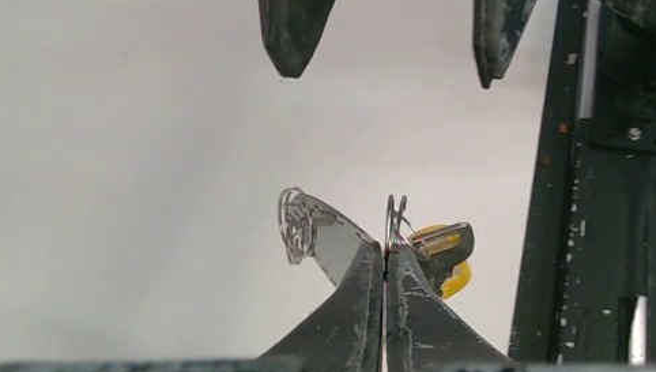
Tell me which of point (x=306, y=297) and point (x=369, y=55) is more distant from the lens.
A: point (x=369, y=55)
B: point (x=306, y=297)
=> A
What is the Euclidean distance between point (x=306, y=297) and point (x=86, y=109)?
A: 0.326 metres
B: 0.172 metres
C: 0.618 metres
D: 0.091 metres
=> A
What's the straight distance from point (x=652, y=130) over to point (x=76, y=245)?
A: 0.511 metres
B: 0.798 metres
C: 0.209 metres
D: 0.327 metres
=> A
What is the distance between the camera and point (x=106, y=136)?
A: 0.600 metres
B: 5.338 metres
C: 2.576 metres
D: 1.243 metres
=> A
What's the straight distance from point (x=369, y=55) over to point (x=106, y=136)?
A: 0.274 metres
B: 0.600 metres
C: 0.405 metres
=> A
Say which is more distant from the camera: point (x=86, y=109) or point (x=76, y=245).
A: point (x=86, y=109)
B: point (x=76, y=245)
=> A
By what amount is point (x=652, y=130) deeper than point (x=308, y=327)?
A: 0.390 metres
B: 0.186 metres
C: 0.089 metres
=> A
